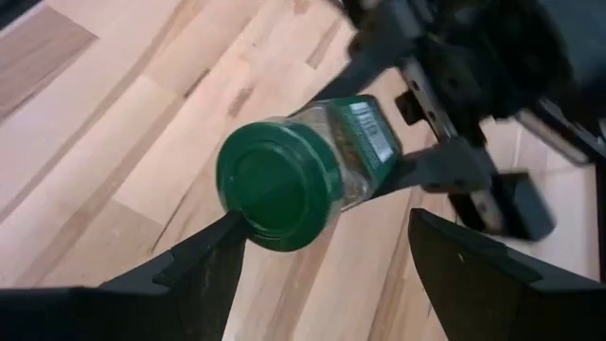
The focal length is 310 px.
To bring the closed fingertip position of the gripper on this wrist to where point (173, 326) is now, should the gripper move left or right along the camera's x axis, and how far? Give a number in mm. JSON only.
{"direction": "left", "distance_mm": 35}

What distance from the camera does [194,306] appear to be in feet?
0.22

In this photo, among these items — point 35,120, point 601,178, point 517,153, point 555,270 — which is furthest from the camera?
point 601,178

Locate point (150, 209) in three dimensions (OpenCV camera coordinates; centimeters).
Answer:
(-11.8, 3.0, 24.0)

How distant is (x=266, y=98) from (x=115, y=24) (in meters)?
0.15

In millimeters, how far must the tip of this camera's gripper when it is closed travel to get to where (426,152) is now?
80

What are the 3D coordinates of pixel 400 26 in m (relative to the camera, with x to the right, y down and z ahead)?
(0.049, -0.071, 0.151)

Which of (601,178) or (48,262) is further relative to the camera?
(601,178)

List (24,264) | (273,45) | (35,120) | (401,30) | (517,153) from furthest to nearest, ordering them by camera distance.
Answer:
(517,153) > (273,45) > (35,120) > (24,264) > (401,30)

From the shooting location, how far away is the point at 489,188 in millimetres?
152

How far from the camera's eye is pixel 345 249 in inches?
11.60

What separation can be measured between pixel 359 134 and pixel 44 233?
224 millimetres

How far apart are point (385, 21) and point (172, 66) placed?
0.21 m

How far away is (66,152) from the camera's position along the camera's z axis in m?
0.23

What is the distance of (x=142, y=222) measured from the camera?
0.23 metres

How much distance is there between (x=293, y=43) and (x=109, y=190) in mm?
238

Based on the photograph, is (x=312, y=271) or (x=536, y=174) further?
(x=536, y=174)

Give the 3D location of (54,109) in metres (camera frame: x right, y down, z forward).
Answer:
(-0.189, -0.047, 0.234)

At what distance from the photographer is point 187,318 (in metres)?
0.06

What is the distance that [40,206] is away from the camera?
21.3 cm

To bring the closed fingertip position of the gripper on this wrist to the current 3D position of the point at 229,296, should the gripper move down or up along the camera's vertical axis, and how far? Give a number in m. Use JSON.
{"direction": "down", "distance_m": 0.017}

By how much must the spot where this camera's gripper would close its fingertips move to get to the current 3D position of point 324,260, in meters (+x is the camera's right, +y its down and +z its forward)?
(0.011, 0.064, 0.174)

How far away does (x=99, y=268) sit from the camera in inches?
8.51

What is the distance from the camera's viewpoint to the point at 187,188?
256mm

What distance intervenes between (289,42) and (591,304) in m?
0.34

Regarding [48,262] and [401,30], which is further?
[48,262]
